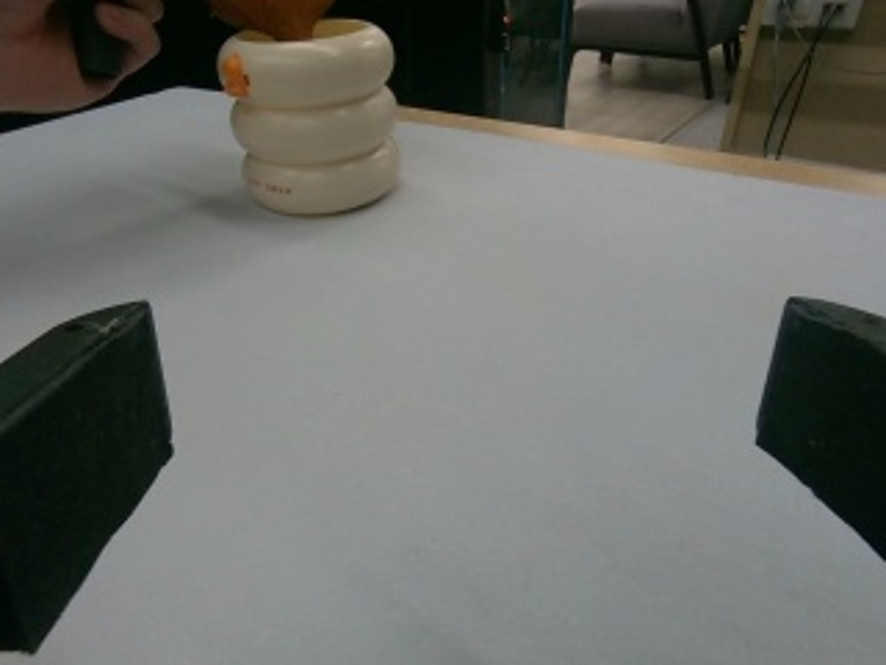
Can the hand, opened 4.1 cm, get around the holder? (Y/N) N.
How far does the holder lie from the point of view of this shot in cm? Approx. 33.9 cm.
